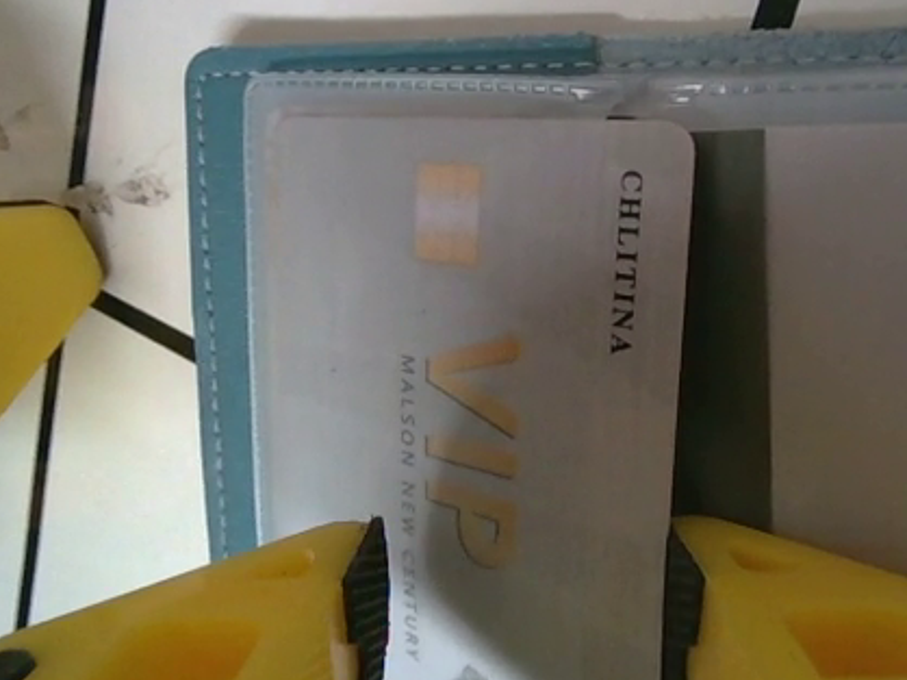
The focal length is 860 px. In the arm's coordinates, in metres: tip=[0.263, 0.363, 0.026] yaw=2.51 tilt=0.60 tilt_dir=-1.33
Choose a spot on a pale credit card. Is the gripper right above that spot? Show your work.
Pale credit card: pixel (504, 370)
Going straight down, the gripper lands at: (521, 564)
Gap right in the picture ≈ 0.000 m
Gap up in the picture ≈ 0.022 m
Picture right, in the arm's axes = (cos(yaw), sin(yaw)) = (cos(2.51), sin(2.51)) = (-0.807, 0.590)
Picture up, in the arm's axes = (-sin(yaw), cos(yaw)) = (-0.590, -0.807)
Move = gap right × picture right + gap up × picture up = 0.000 × (-0.807, 0.590) + 0.022 × (-0.590, -0.807) = (-0.013, -0.018) m
Target = tip + move = (0.263, 0.363) + (-0.013, -0.018) = (0.250, 0.345) m
Distance to move = √((-0.013)² + (-0.018)²) = 0.022 m
Lined up (within 0.02 m)? 0.022 ≥ 0.02, so no
